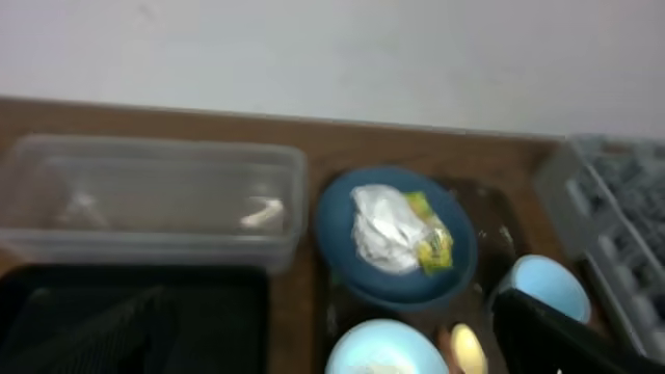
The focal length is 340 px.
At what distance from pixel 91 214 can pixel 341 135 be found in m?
0.385

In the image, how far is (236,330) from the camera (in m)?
0.366

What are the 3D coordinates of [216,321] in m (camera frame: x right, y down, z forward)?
(-0.130, 0.147, 0.370)

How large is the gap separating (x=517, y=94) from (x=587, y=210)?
0.757ft

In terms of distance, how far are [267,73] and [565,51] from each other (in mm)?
472

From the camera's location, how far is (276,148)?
0.417 metres

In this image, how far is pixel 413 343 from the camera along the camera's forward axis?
342mm

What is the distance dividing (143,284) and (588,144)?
0.659 metres

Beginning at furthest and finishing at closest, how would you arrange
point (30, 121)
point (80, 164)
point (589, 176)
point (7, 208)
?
point (30, 121) → point (589, 176) → point (80, 164) → point (7, 208)

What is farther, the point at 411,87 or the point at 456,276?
the point at 411,87

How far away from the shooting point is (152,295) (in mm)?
87

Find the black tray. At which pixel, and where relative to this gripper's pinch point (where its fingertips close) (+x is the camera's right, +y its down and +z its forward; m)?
(208, 312), offset (-0.141, 0.105, 0.280)

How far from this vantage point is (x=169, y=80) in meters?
0.535

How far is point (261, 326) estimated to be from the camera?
1.222 ft

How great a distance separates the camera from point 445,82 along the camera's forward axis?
22.07 inches

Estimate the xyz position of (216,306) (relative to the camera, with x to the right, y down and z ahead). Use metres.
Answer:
(-0.134, 0.134, 0.379)

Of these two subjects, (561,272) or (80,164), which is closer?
(561,272)

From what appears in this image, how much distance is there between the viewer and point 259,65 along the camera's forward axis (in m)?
0.523
